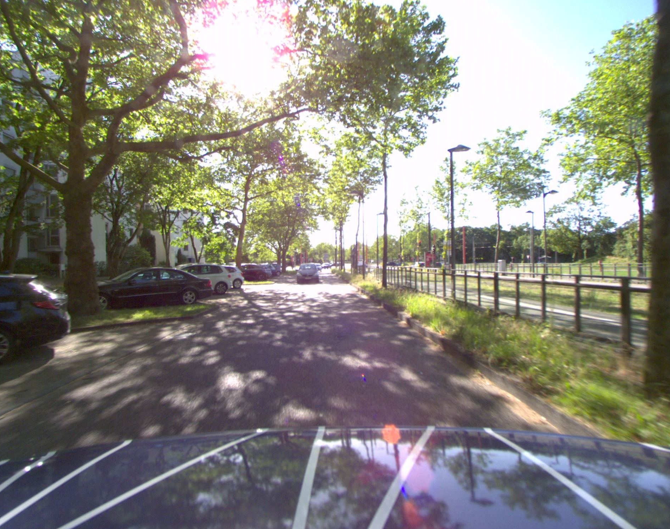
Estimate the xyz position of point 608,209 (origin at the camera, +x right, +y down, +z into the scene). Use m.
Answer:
(41.89, -8.38, 51.46)

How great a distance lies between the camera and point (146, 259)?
39586 millimetres

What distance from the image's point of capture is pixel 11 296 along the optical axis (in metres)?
4.92

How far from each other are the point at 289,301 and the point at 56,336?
9.23m

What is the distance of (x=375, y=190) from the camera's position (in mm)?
27311

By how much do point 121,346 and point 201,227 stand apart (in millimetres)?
35238

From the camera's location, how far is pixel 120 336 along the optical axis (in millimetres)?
7373

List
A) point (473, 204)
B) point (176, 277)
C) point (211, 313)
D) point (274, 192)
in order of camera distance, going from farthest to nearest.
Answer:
point (473, 204) > point (274, 192) > point (176, 277) > point (211, 313)

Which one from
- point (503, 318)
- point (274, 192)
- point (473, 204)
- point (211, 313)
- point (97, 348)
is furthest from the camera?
point (473, 204)

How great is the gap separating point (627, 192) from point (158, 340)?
32946 millimetres

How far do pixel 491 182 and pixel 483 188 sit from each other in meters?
2.18

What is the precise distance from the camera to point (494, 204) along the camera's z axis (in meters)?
24.0

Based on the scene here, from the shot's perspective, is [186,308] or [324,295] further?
[324,295]

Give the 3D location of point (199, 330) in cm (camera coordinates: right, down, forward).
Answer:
(-358, 172, 834)

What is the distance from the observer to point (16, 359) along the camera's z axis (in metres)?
4.85

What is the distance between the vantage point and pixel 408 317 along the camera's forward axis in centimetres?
861

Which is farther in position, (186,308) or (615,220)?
(615,220)

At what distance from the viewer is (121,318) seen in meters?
8.69

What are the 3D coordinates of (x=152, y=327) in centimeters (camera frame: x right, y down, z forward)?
(-493, 170, 850)

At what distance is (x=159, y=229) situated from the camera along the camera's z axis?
135 feet

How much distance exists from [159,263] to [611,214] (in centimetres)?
6818

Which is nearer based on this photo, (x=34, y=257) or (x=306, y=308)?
(x=306, y=308)

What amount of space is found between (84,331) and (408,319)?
7.77 m
